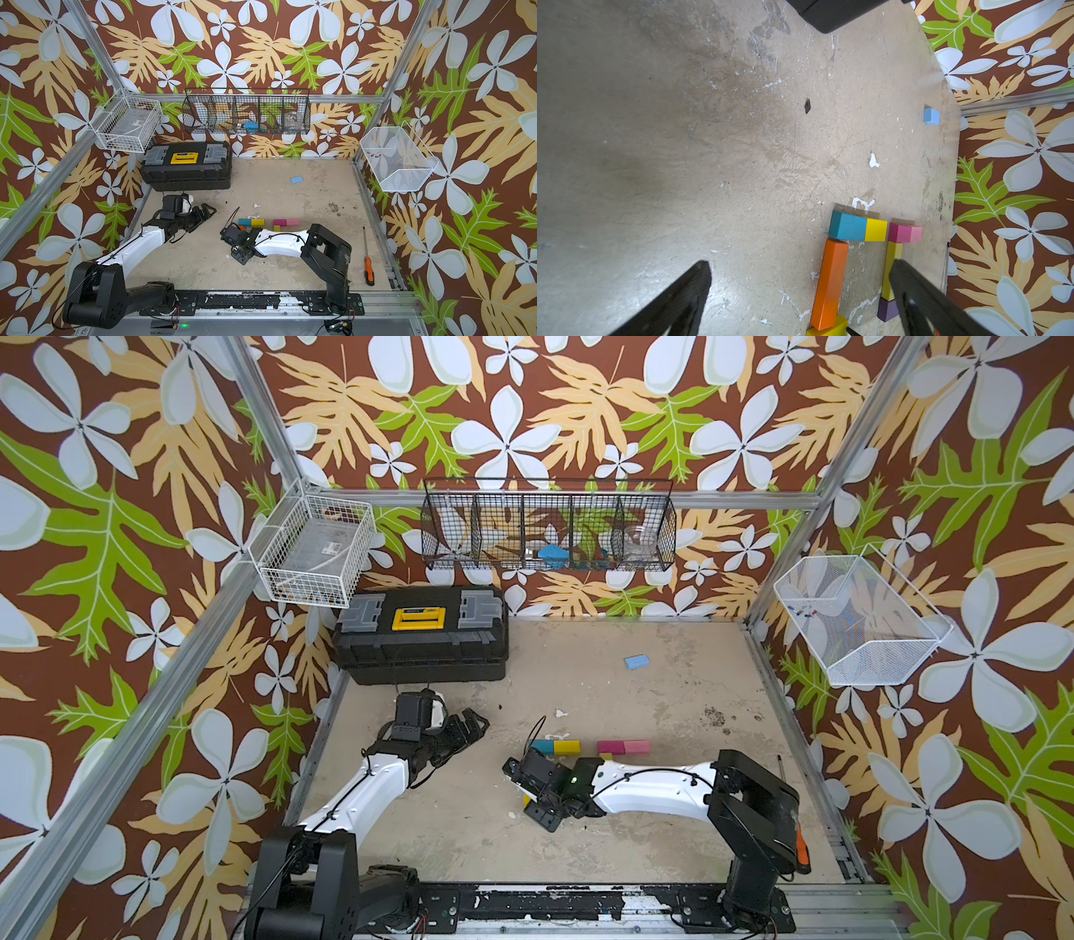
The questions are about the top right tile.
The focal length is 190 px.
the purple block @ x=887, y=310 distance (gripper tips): 0.31 m
